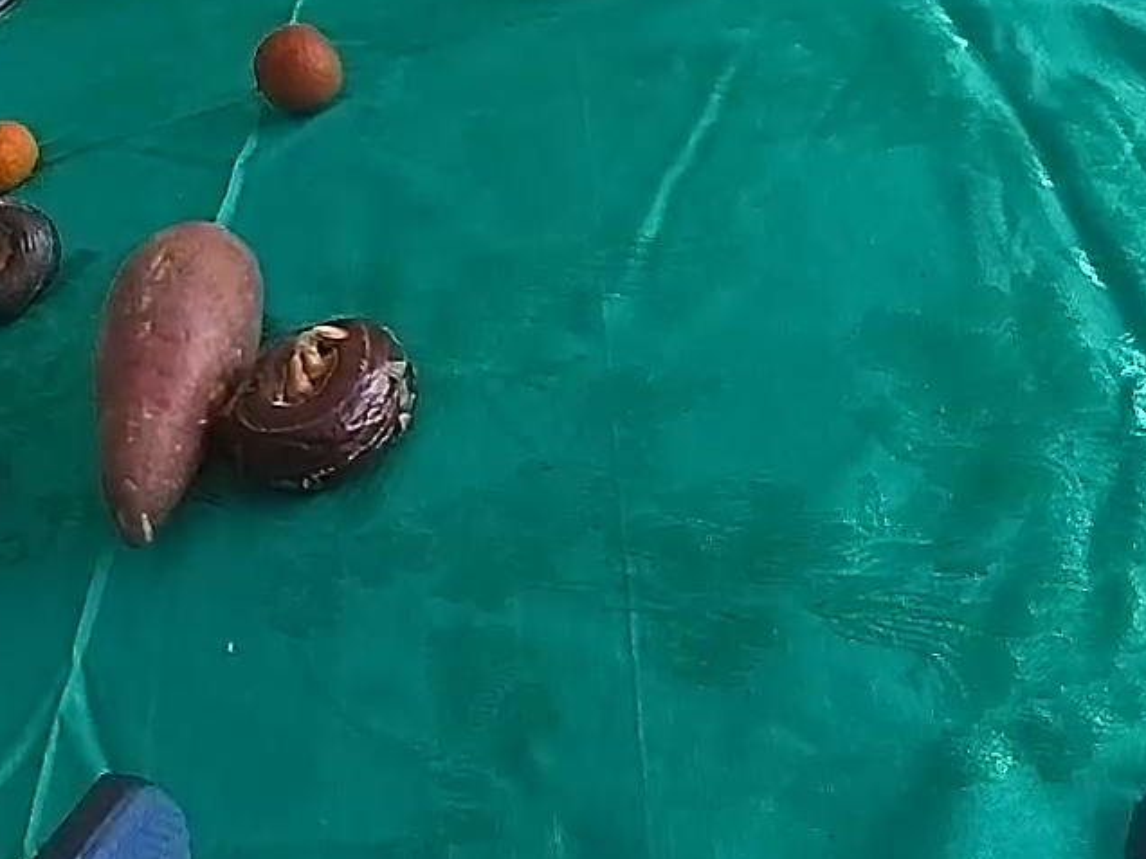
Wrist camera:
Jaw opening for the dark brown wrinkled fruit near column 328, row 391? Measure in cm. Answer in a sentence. The dark brown wrinkled fruit near column 328, row 391 has a width of 4.5 cm.
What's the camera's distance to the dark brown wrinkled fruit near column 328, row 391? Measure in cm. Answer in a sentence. The camera sees the dark brown wrinkled fruit near column 328, row 391 at a depth of 23.0 cm.
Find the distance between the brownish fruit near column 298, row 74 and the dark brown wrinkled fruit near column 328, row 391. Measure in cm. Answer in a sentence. As the crow flies, the brownish fruit near column 298, row 74 to the dark brown wrinkled fruit near column 328, row 391 is 17.5 cm.
